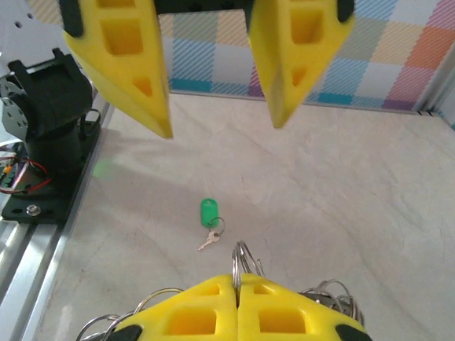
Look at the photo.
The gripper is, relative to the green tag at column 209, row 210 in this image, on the right.
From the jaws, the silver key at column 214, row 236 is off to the left as seen in the photo.
